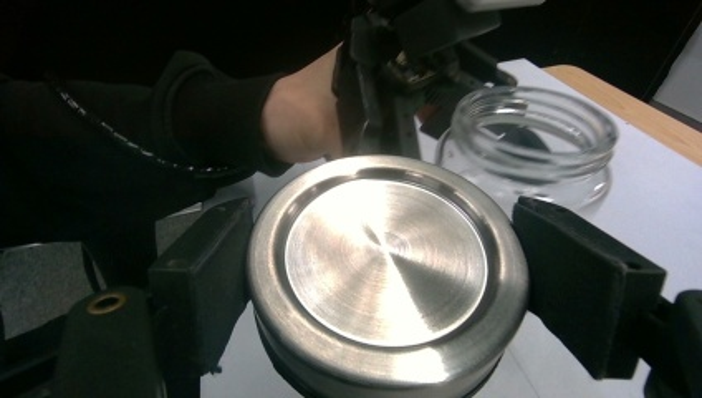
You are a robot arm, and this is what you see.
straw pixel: Not in this picture
the metal lid at (386, 274) depth from viewpoint: 8.0 centimetres
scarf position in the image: No scarf visible
the spot at pixel (530, 256) distance from lens: 8.5 centimetres
